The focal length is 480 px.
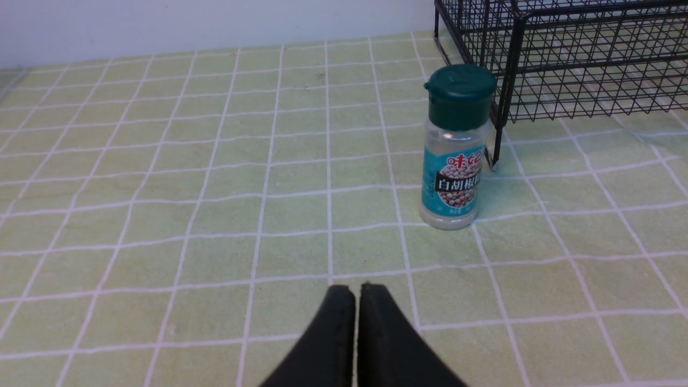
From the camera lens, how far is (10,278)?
1.019ft

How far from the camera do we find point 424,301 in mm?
279

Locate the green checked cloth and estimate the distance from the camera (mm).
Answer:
(161,188), 370 mm

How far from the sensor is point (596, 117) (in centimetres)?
40.6

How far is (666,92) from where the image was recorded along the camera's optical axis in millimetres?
412

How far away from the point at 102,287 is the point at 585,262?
0.968ft

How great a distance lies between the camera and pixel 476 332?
0.861ft

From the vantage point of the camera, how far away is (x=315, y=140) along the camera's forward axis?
1.339 ft

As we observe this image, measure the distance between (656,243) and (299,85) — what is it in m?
0.329

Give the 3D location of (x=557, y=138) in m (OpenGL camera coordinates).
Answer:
(0.167, 0.048, -0.387)

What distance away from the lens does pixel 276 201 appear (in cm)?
35.2

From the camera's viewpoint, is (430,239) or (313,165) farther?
(313,165)

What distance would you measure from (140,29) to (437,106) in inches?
16.06

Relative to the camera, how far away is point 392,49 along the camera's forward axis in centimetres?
52.1

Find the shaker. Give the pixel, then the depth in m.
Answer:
[456,155], 0.281 m

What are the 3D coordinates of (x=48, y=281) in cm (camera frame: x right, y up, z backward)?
(-18.8, -5.2, -30.7)

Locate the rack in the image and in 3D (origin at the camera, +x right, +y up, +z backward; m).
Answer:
[580, 54], at (0.233, 0.145, -0.487)

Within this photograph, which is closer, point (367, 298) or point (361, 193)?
point (367, 298)

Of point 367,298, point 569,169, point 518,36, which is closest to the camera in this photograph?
point 367,298

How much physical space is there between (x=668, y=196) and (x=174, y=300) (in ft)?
1.080
